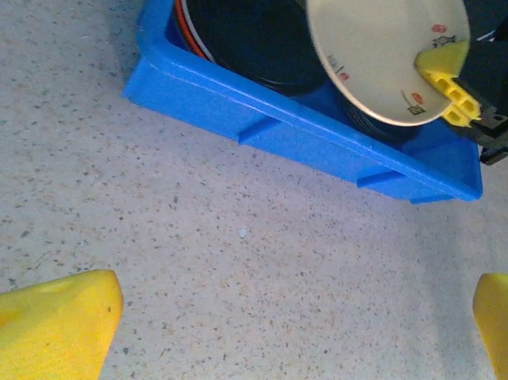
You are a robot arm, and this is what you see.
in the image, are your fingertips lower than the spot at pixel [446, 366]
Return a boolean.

false

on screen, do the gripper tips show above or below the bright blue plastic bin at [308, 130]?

below

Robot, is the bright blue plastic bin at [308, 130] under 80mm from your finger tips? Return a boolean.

false

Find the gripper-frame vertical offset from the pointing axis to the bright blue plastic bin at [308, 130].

down by 21mm

